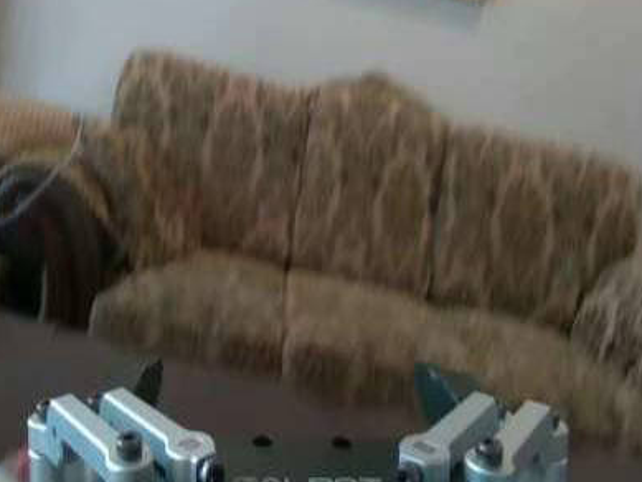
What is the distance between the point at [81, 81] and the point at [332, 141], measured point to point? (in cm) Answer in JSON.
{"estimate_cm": 111.2}
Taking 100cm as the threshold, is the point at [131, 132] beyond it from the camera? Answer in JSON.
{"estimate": true}
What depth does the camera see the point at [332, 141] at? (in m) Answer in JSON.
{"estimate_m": 2.005}
